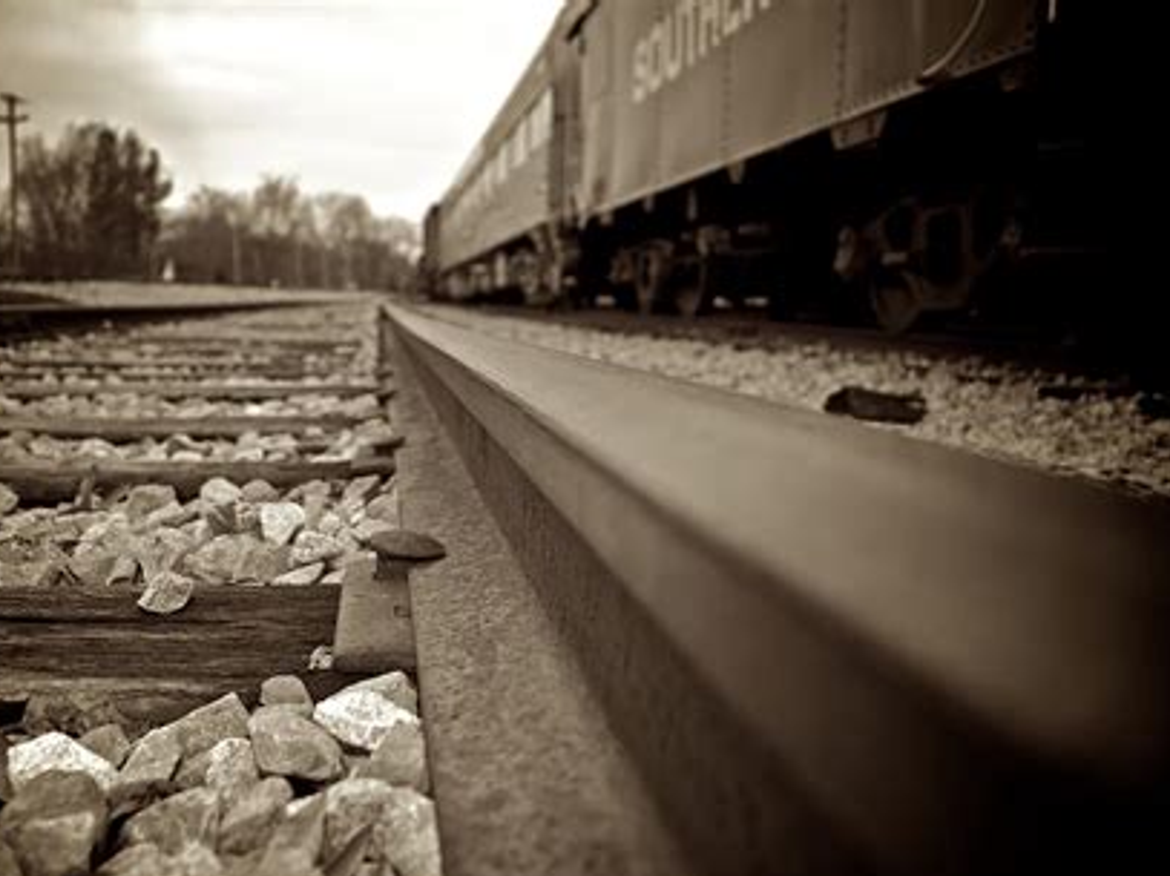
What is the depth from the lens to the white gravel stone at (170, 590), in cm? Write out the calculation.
Edges: (140, 592), (195, 592)
True size across the view: about 7.0 cm
Size in the image = 195 - 140 = 55 px
Focal length: about 860 px
Distance = focal length * true size / size in the image = 860 * 7.0 / 55 = 109.5 cm
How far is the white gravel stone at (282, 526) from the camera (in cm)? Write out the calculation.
Edges: (258, 517), (307, 517)
True size across the view: about 9.2 cm
Size in the image = 307 - 258 = 49 px
Distance = focal length * true size / size in the image = 860 * 9.2 / 49 = 161.5 cm
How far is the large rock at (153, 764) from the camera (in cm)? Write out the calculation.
Edges: (169, 726), (129, 794)
True size across the view: about 7.5 cm
Size in the image = sqrt((169 - 129)^2 + (794 - 726)^2) = 79 px
Distance = focal length * true size / size in the image = 860 * 7.5 / 79 = 81.6 cm
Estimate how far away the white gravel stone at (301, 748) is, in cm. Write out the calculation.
Edges: (251, 745), (340, 745)
True size across the view: about 8.5 cm
Size in the image = 340 - 251 = 89 px
Distance = focal length * true size / size in the image = 860 * 8.5 / 89 = 82.1 cm
